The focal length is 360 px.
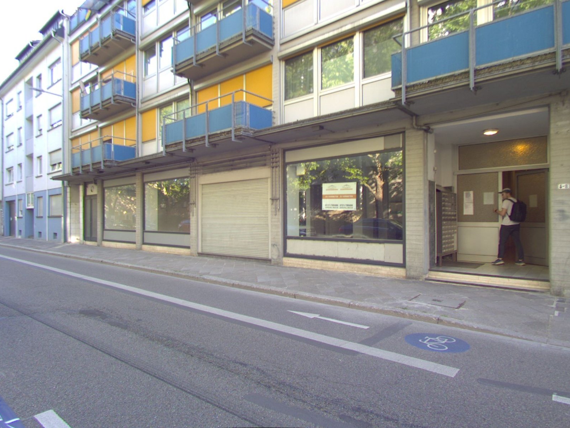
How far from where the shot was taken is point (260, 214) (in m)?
11.0

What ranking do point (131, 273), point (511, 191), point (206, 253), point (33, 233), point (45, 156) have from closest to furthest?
1. point (511, 191)
2. point (131, 273)
3. point (206, 253)
4. point (45, 156)
5. point (33, 233)

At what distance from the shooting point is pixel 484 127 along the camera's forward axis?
8.12 meters

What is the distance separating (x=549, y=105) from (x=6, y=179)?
37.2 metres

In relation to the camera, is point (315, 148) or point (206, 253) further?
point (206, 253)

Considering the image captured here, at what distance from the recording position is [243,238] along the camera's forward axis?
37.6 feet

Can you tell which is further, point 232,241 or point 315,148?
point 232,241

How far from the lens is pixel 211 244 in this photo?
12.5m

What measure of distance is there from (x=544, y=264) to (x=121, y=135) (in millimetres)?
16722

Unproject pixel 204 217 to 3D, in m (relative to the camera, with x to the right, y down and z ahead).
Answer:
(-2.93, 0.13, 12.74)

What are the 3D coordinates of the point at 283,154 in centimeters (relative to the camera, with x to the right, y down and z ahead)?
(-7, -169, 1047)

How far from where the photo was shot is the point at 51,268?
37.2ft

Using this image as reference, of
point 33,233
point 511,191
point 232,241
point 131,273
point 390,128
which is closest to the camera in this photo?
point 390,128

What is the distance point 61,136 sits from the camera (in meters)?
21.1

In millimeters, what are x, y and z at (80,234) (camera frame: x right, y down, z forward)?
(-11503, 1120, 19357)

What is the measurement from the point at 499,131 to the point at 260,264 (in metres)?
7.00

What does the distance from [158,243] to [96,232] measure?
594 centimetres

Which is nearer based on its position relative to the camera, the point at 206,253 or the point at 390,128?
the point at 390,128

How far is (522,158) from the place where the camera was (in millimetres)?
8952

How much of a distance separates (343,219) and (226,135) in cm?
1198

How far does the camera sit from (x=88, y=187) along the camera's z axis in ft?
62.5

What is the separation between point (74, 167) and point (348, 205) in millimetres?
13925

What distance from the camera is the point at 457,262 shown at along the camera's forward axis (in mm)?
9351
